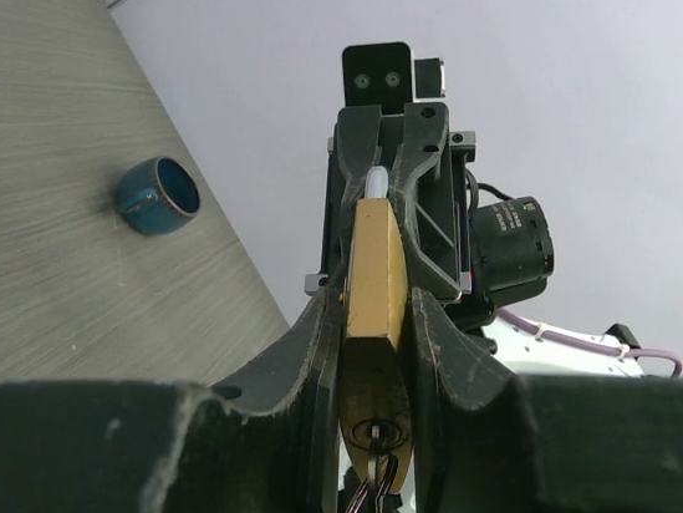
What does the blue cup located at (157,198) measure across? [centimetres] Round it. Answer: 10 centimetres
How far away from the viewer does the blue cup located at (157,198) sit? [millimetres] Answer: 533 millimetres
